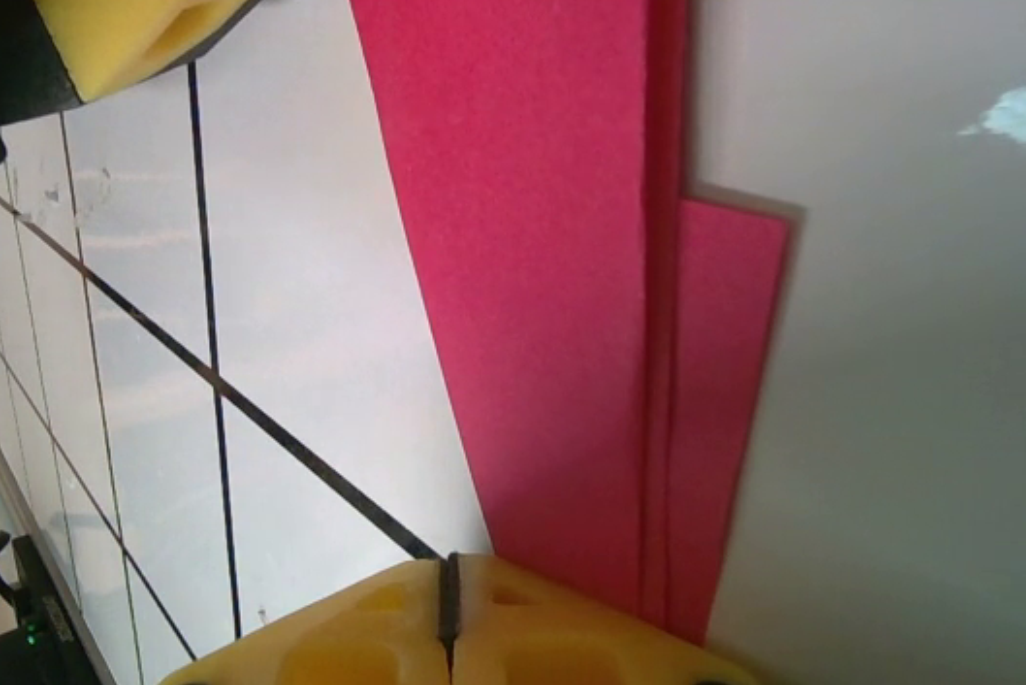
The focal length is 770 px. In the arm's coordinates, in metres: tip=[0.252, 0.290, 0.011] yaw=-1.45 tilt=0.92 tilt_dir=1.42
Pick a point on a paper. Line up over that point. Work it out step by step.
Paper: pixel (553, 235)
Going straight down, the gripper lands at: (486, 586)
Error right in the image ≈ 0.015 m
Error up in the image ≈ 0.046 m
Image right, in the arm's axes = (cos(yaw), sin(yaw)) = (cos(-1.45), sin(-1.45)) = (0.121, -0.993)
Image up, in the arm's axes = (-sin(yaw), cos(yaw)) = (0.993, 0.121)
Move = error right × image right + error up × image up = 0.015 × (0.121, -0.993) + 0.046 × (0.993, 0.121) = (0.047, -0.009) m
Goal = tip + move = (0.252, 0.290) + (0.047, -0.009) = (0.299, 0.281) m
Length of the move = √(0.047² + (-0.009)²) = 0.048 m
Lined up before moving (within 0.02 m)? 0.048 ≥ 0.02, so no
